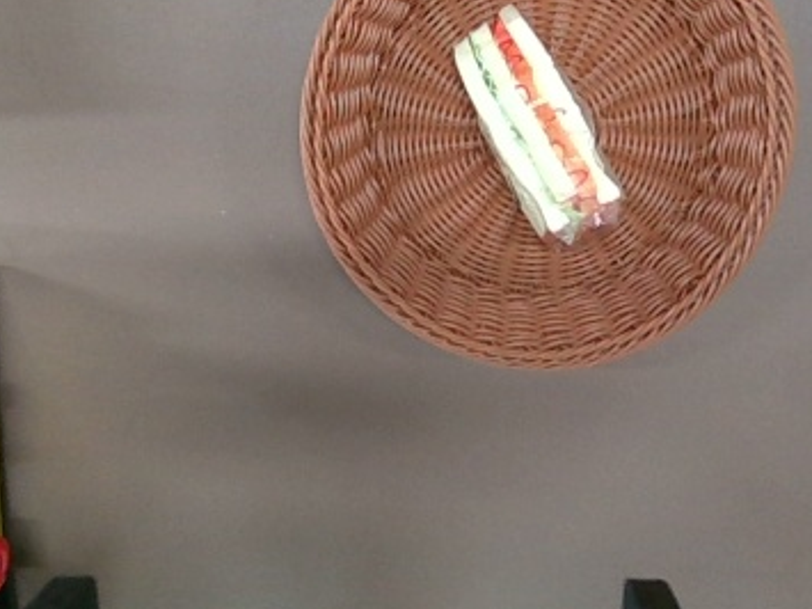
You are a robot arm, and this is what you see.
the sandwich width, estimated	2.2 in
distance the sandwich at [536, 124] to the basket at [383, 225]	5.3 in
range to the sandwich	19.4 in
